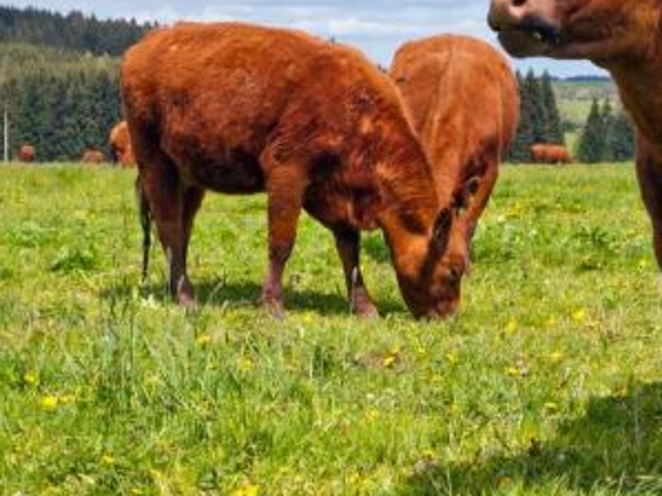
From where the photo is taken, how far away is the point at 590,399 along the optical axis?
7.79 meters

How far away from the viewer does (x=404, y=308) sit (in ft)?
41.3

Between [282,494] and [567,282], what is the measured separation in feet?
25.2

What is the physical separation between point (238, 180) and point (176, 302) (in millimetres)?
1272

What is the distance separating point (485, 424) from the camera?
7.11 m

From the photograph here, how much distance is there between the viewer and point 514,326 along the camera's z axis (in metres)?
10.5

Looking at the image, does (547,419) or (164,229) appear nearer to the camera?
(547,419)

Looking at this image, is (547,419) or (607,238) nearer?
(547,419)

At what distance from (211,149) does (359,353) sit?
395cm

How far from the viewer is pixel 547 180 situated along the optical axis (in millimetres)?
30631

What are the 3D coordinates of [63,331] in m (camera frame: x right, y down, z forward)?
(-1.84, 0.57, 9.20)

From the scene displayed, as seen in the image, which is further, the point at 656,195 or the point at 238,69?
the point at 238,69

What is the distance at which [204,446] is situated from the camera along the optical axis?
6.32 metres

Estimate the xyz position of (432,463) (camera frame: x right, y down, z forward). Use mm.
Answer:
(488, 1032, 6346)

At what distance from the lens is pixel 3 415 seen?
677 centimetres

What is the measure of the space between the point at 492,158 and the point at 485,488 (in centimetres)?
909

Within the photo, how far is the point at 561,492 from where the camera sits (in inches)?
227

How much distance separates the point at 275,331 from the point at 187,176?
3.42m

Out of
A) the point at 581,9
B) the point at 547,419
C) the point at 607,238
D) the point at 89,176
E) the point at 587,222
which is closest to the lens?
the point at 581,9

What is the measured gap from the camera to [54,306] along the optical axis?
11.2 meters

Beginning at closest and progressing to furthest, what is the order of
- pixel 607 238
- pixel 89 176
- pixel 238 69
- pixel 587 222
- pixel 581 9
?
1. pixel 581 9
2. pixel 238 69
3. pixel 607 238
4. pixel 587 222
5. pixel 89 176

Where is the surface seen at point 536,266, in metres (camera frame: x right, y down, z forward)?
(2.23, 0.20, 14.31)

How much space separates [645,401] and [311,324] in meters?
3.36
